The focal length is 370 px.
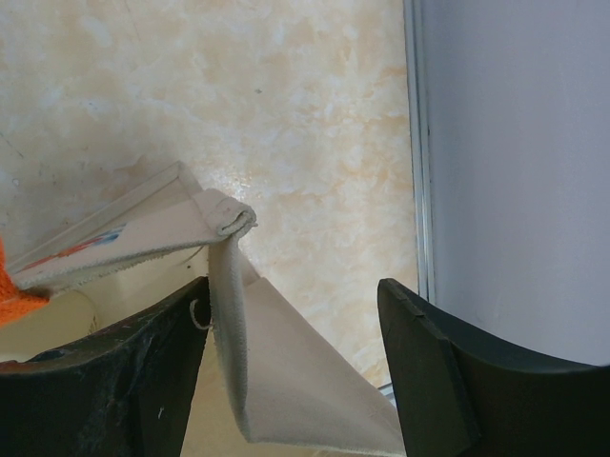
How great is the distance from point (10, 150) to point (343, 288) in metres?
0.325

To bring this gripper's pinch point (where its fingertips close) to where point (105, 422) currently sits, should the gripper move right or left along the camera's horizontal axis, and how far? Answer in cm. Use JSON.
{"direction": "left", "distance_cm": 3.3}

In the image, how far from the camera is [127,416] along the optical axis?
76 mm

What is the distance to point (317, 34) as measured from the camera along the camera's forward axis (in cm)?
35.7

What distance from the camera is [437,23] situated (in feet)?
1.358

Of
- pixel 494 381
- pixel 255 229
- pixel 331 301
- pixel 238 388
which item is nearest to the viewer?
pixel 494 381

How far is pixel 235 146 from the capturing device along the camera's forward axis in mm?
345

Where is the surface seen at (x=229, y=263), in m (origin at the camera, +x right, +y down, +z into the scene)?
(-0.023, 0.010, 0.114)

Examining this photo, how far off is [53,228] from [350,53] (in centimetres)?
31.4

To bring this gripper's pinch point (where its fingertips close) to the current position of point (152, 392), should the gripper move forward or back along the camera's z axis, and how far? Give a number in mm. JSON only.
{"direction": "back", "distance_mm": 60}

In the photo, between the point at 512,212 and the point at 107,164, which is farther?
the point at 512,212

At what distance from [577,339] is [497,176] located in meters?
0.180

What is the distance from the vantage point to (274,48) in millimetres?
344

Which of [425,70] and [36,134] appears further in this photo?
[425,70]

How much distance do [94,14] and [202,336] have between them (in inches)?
11.21

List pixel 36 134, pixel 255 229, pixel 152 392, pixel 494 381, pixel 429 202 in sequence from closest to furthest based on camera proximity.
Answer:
1. pixel 494 381
2. pixel 152 392
3. pixel 36 134
4. pixel 255 229
5. pixel 429 202

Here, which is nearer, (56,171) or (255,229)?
(56,171)

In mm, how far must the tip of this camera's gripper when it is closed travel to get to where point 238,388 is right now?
46

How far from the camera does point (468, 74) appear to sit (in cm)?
40.7

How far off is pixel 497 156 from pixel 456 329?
362 mm

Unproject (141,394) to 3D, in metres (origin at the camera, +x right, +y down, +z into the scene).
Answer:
(-0.036, 0.036, 0.083)

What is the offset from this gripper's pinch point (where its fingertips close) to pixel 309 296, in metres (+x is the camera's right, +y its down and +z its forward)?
(0.008, 0.050, 0.253)

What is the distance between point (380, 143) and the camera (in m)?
0.405

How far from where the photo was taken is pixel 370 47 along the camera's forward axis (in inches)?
15.00

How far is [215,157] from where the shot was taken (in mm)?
340

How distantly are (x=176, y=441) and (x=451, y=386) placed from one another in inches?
3.11

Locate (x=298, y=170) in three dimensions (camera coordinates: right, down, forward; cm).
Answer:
(-0.6, -6.1, 37.3)
